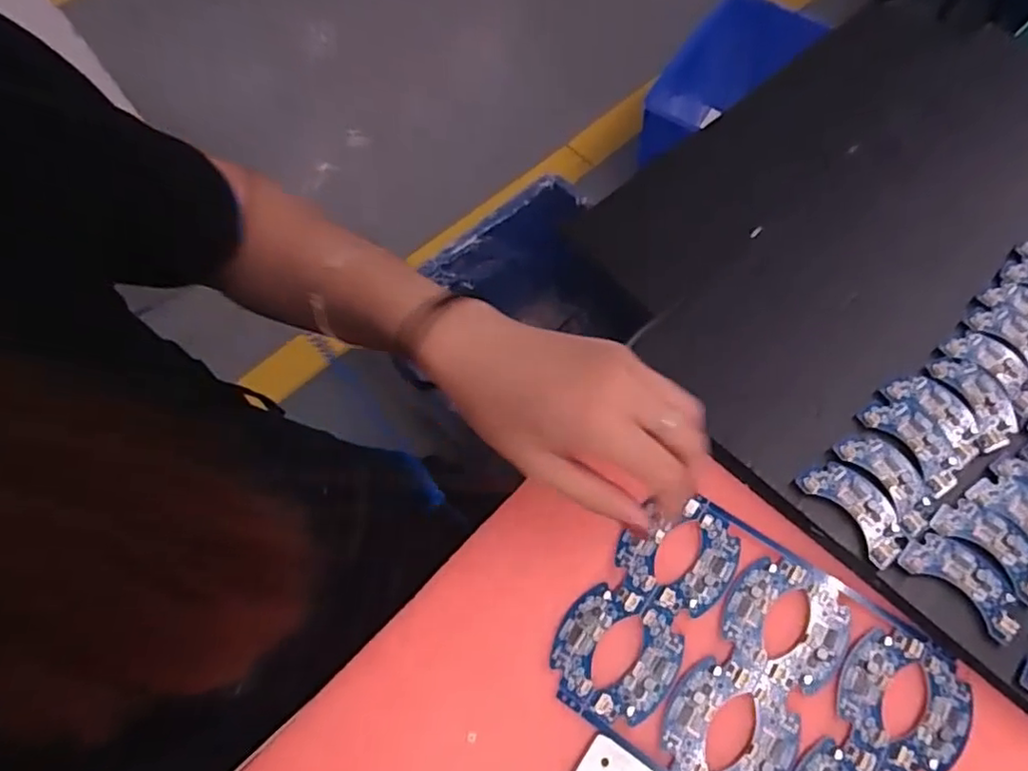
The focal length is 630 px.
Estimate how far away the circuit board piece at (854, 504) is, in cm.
35.9
